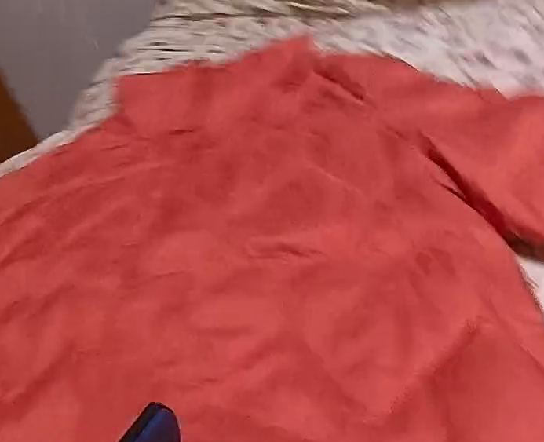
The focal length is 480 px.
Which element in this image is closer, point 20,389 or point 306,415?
point 306,415

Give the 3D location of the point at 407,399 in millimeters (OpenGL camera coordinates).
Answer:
(53, -72, -182)

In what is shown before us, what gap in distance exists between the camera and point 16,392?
9.54 inches

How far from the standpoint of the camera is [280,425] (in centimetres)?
18.7

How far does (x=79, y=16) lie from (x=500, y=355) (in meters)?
1.816

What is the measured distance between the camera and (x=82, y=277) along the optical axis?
0.301 meters

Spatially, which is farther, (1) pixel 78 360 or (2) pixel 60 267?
(2) pixel 60 267

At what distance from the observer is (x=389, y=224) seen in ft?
0.863

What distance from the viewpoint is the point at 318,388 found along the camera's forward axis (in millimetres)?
199

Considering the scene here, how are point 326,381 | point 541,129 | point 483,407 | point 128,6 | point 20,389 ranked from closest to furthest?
point 483,407 → point 326,381 → point 20,389 → point 541,129 → point 128,6

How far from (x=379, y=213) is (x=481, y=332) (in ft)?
0.324

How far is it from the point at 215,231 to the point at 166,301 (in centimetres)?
5.7

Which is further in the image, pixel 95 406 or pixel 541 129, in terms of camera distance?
pixel 541 129

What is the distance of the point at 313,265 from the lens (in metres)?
0.257

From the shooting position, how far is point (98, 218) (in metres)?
0.354

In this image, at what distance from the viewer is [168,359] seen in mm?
232

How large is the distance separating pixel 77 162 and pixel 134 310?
25.1 centimetres

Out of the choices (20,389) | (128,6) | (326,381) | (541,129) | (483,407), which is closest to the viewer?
(483,407)

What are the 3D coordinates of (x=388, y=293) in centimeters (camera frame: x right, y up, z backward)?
(5.6, -3.5, -22.8)

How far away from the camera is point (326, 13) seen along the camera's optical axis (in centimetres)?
107.0

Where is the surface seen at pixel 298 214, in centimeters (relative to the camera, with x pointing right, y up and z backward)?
(1.6, 0.4, -29.1)

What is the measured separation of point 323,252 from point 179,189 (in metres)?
0.140

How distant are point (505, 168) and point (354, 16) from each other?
2.933ft
